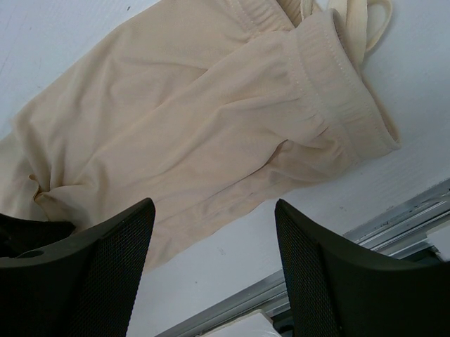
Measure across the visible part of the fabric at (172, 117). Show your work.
Actual size ≈ 22.3 cm
Edges: (126, 22), (224, 224)
Size in the image = √((224 − 126)² + (224 − 22)²) = 225 px
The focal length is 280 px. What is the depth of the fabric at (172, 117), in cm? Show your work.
Distance = focal length × actual size / size in the image = 280 × 22.3 / 225 = 27.8 cm
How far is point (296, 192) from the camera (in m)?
0.272
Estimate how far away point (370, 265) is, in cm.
6.2
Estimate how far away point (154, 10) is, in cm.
24.1
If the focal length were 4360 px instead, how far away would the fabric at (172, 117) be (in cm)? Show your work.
Distance = focal length × actual size / size in the image = 4360 × 22.3 / 225 = 432.1 cm
